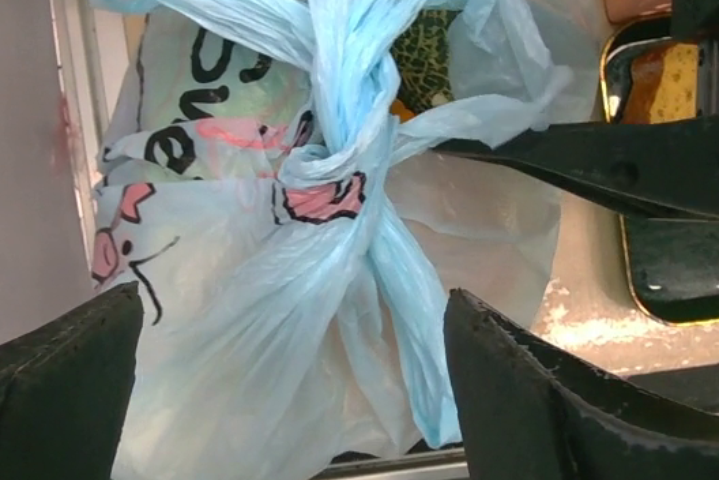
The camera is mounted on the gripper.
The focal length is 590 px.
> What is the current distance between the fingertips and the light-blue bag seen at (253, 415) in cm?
About 4.5 cm
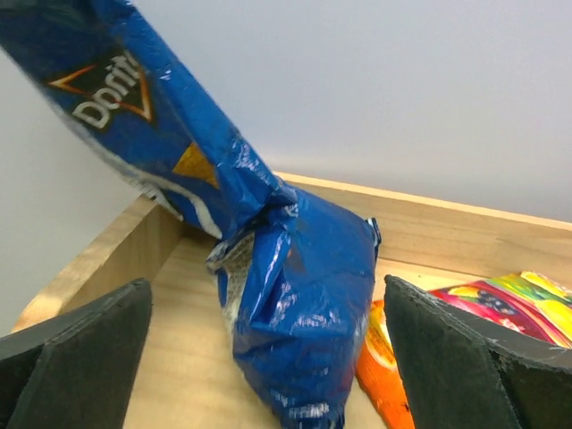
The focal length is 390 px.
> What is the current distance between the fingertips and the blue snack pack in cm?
About 3.6 cm
